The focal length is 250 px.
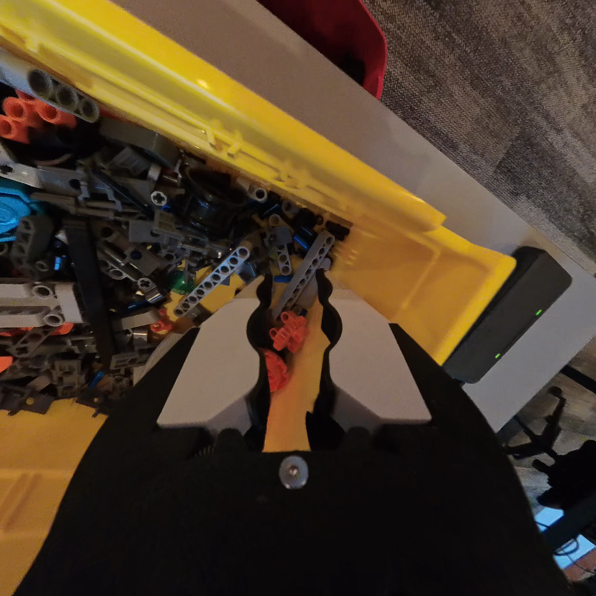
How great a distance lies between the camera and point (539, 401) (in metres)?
1.833

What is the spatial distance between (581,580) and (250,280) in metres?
1.672

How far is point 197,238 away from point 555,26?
1.356 metres

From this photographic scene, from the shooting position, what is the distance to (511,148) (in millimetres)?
930

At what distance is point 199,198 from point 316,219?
71 millimetres

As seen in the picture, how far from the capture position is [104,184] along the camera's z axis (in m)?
0.109

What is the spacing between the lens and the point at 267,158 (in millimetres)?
74

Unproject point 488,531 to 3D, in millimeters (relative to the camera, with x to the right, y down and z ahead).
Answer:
(32, 40, 43)

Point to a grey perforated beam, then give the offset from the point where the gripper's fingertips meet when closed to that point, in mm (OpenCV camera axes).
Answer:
(306,267), offset (7, -6, 8)

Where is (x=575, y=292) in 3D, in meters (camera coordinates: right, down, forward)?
(0.285, -0.005, 0.257)

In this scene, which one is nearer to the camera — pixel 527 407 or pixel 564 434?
pixel 527 407

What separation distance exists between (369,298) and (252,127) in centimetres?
10.2

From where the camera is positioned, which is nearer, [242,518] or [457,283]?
[242,518]

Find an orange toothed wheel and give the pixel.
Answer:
[287, 330]

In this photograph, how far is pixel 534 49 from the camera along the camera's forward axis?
2.625ft

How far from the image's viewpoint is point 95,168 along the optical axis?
4.12 inches

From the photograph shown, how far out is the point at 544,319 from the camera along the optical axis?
264mm

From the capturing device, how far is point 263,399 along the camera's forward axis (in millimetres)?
75

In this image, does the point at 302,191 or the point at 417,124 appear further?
the point at 417,124
